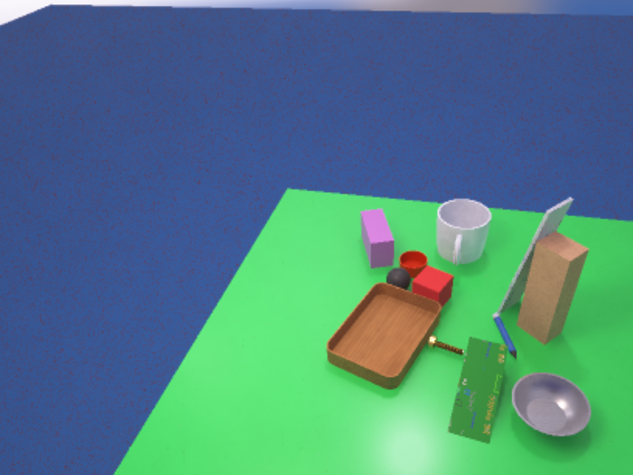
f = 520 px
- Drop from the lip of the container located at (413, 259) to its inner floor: 0.8 in
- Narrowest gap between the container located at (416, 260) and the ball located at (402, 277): 0.5 in
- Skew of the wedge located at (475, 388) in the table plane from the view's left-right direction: 67°
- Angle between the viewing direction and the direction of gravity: 53°
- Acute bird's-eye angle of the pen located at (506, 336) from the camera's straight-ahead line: 1°
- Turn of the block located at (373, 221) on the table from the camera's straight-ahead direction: 3°
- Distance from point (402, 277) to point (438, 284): 2.6 in
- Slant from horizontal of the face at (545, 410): 0°
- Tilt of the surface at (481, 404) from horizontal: 19°
